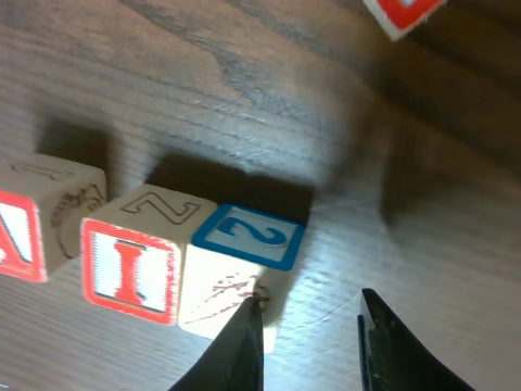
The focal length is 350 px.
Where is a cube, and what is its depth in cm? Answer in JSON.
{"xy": [242, 250], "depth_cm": 9.7}
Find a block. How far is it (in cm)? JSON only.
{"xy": [27, 199], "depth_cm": 9.8}
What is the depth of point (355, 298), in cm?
12.6
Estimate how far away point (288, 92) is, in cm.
10.5
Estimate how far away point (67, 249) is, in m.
0.113
